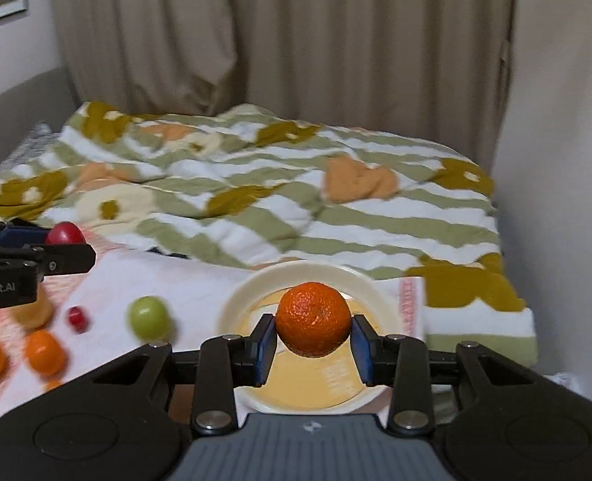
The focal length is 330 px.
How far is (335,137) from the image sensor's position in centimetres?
118.9

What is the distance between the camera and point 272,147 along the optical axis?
1157mm

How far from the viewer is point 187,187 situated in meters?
0.952

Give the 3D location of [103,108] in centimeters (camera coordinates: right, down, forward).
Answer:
(-80.3, -54.1, 115.3)

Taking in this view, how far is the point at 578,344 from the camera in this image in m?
0.513

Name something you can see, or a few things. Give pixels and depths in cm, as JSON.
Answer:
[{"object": "white wall", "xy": [577, 145], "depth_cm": 57.8}, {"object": "small red tomato", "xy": [77, 318], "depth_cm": 36.1}, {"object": "green apple", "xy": [149, 317], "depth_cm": 34.0}, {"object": "small mandarin", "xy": [313, 318], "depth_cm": 12.9}, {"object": "striped flowered quilt", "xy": [261, 200], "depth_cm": 82.9}, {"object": "cream bowl", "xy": [252, 294], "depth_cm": 39.6}]

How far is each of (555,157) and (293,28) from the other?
1102 mm

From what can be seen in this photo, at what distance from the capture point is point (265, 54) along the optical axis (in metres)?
1.278

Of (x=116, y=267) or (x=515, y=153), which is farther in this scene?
(x=515, y=153)

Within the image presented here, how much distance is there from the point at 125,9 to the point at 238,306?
1.546 meters

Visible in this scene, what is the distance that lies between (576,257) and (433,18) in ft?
3.352

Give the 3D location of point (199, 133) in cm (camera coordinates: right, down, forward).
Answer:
(-36.9, -40.7, 120.5)

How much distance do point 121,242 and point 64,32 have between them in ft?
4.726

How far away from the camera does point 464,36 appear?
1019 mm

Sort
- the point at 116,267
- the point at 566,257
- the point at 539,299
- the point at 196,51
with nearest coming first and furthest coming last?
the point at 116,267 → the point at 566,257 → the point at 539,299 → the point at 196,51

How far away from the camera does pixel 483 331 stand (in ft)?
1.516

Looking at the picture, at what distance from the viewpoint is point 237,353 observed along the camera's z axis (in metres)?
0.102

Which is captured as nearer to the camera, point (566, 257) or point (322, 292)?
point (322, 292)
